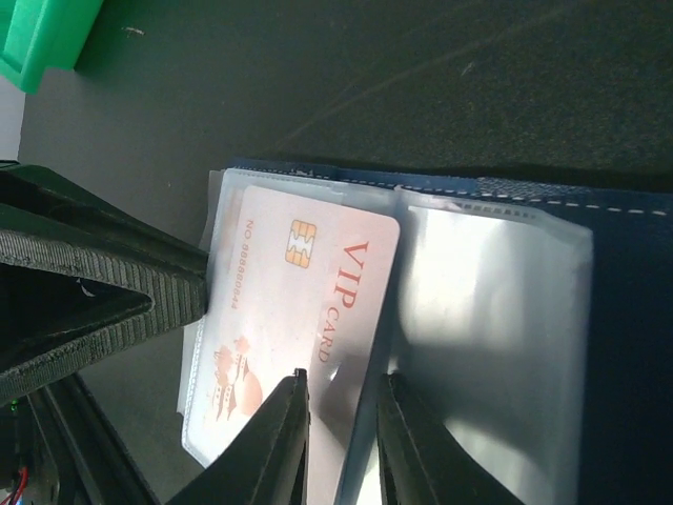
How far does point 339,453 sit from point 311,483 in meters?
0.013

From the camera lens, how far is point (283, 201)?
11.1cm

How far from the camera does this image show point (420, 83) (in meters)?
0.101

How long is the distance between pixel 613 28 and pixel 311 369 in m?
0.093

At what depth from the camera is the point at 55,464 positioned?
25.4 centimetres

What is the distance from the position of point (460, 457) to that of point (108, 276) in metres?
0.105

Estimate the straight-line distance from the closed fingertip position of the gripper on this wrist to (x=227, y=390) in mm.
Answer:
42

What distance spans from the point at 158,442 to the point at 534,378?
17.3 cm

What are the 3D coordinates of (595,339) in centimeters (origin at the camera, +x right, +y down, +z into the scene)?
(4.6, 1.5, 7.1)

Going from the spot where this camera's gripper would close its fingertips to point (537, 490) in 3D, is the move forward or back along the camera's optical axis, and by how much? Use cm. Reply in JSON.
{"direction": "back", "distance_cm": 1.9}

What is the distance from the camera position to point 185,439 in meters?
0.138

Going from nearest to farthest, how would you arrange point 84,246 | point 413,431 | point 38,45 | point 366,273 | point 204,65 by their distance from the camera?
point 413,431
point 366,273
point 84,246
point 204,65
point 38,45

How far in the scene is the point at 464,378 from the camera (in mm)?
84

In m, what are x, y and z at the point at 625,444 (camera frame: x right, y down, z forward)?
(0.049, 0.032, 0.069)

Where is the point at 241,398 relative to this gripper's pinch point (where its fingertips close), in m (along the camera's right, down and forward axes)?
(-0.028, 0.007, 0.020)

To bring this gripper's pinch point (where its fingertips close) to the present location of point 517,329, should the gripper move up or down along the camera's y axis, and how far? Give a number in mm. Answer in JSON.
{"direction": "up", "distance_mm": 19}

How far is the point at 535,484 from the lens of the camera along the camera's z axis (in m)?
0.076

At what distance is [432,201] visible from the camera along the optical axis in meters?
0.091

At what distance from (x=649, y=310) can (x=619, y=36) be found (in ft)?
0.159

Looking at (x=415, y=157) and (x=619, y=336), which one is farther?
(x=415, y=157)

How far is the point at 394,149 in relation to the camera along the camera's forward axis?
0.105 metres

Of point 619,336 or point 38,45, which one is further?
point 38,45

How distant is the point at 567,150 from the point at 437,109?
0.031 meters

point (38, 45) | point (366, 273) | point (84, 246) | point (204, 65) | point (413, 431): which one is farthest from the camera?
point (38, 45)

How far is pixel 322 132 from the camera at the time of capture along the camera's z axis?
0.407 ft

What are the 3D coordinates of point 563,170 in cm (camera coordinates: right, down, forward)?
(4.4, -1.6, 7.8)

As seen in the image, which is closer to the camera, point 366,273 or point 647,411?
point 647,411
